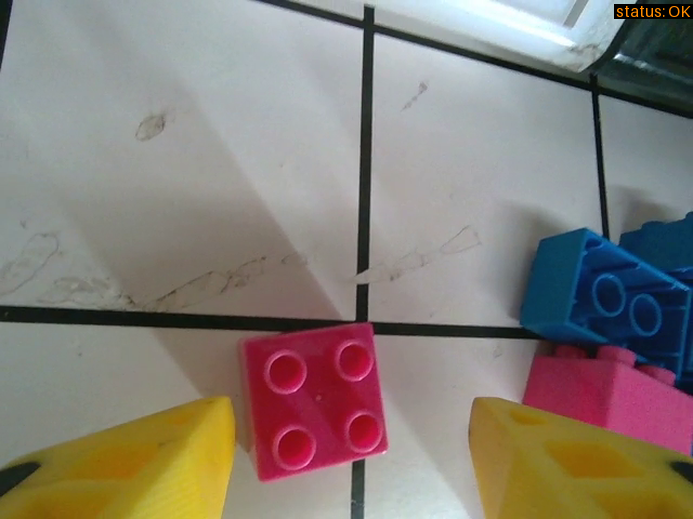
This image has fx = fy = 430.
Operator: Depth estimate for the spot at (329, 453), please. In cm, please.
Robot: Roughly 9.7 centimetres from the viewpoint.
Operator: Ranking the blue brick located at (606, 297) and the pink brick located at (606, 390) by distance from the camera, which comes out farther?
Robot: The blue brick is more distant.
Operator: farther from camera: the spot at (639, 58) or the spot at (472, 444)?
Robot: The spot at (639, 58), it's more distant.
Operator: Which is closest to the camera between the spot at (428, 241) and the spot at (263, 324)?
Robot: Should be the spot at (263, 324).
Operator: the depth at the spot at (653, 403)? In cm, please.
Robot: Its depth is about 11.6 centimetres.
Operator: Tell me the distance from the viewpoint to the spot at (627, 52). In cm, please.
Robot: 13.2 centimetres from the camera.
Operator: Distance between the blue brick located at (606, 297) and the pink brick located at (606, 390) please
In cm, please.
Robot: Estimated: 3.3 centimetres.
